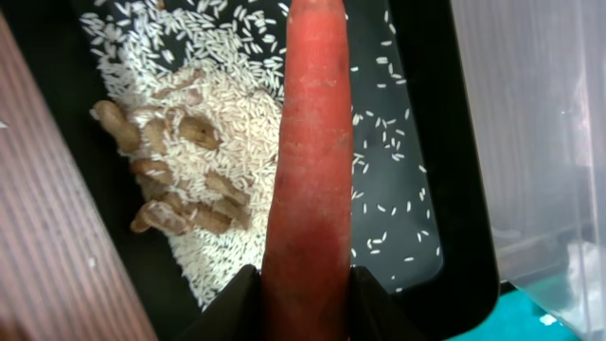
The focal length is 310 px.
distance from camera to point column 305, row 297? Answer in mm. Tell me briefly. Approximately 79mm.
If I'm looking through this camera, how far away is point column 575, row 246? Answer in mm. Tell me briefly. Somewhere near 209mm.
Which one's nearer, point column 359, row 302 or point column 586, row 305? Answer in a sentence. The nearer one is point column 359, row 302.
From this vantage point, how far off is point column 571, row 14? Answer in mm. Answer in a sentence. It's about 194mm away.
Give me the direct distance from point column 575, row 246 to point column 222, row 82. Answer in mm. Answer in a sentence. They're about 255mm apart.
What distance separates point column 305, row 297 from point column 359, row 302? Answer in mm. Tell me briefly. Looks like 14mm.
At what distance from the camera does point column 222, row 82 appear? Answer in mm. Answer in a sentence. The depth is 169mm.
